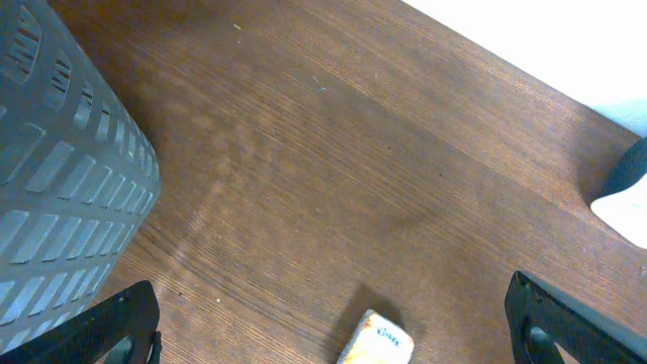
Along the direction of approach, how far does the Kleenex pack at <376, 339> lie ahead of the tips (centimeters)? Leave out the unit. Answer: 14
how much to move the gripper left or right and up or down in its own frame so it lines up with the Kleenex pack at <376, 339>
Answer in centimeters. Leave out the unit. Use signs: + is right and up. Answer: 5, -19
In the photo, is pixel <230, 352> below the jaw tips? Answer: yes
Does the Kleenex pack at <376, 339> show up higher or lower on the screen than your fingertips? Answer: lower
